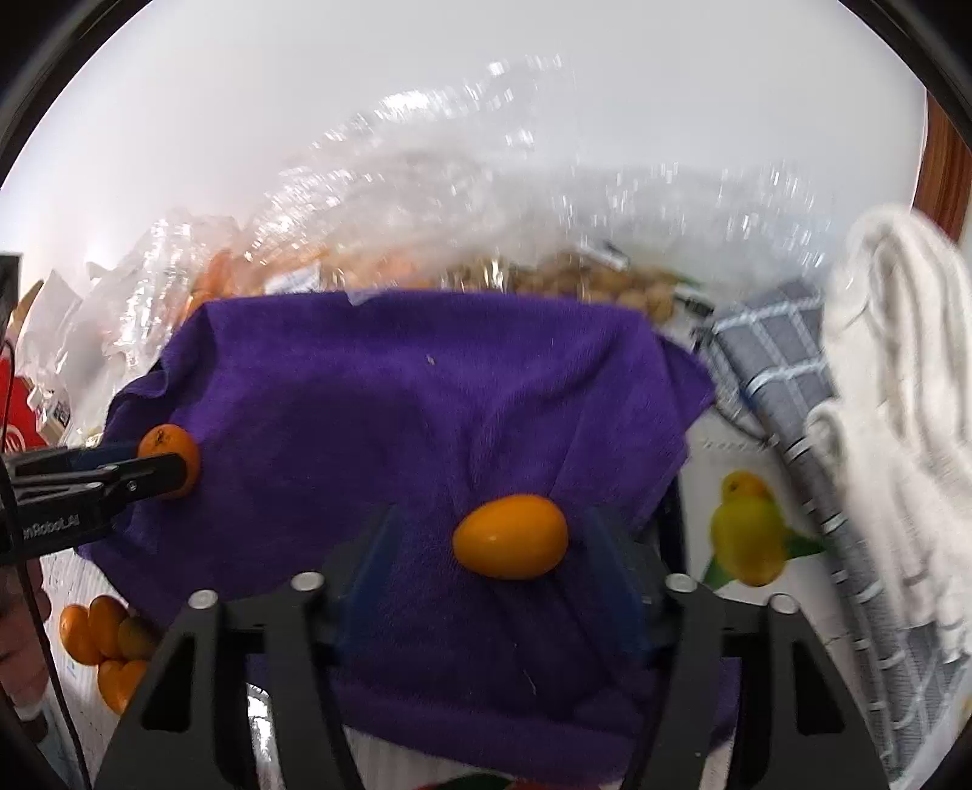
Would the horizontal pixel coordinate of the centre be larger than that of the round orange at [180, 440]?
yes
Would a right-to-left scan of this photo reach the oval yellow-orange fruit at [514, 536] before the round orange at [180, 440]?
yes
